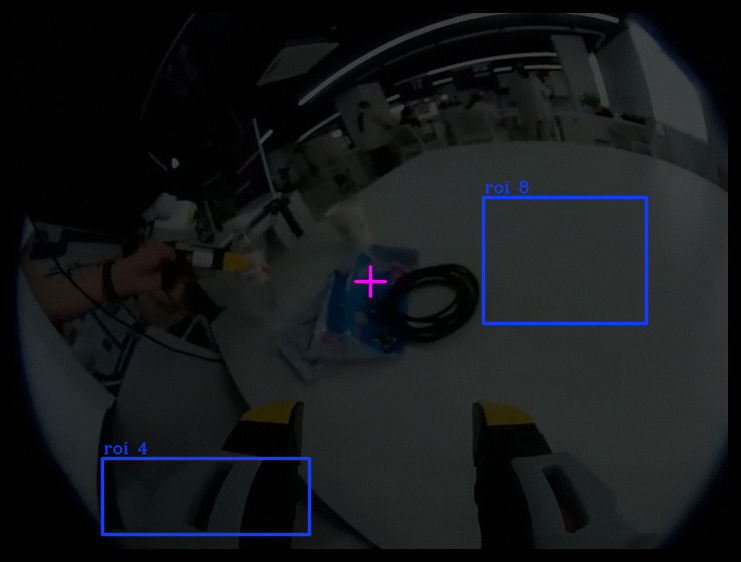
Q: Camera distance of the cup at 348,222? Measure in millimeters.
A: ~409 millimeters
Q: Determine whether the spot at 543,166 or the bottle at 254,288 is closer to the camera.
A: the bottle at 254,288
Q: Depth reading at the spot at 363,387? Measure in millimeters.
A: ~212 millimeters
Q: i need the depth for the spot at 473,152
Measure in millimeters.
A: ~752 millimeters
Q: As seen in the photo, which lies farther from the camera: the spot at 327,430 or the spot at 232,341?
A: the spot at 232,341
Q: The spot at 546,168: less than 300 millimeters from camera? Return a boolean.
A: false
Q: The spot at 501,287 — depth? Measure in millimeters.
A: ~237 millimeters
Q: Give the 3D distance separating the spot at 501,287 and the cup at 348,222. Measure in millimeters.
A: ~282 millimeters
